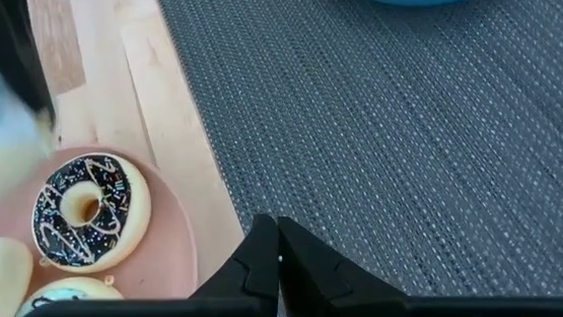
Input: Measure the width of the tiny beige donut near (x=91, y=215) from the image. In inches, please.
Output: About 3.1 inches.
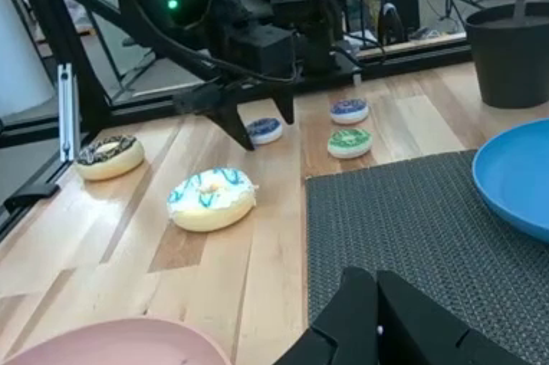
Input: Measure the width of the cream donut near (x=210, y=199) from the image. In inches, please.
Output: About 3.2 inches.
